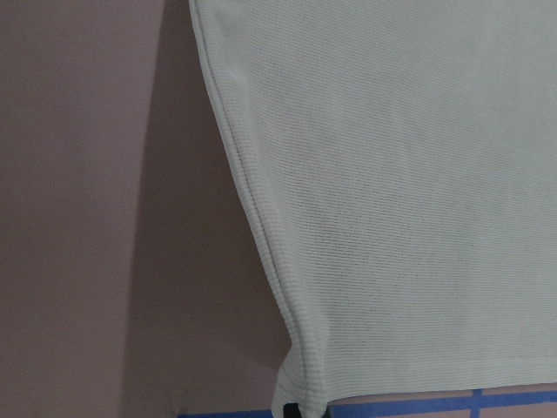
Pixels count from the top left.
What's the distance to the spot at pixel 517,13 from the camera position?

roughly 30.8 centimetres

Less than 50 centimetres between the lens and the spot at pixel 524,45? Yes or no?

yes

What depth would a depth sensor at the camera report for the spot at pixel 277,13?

roughly 22.9 centimetres

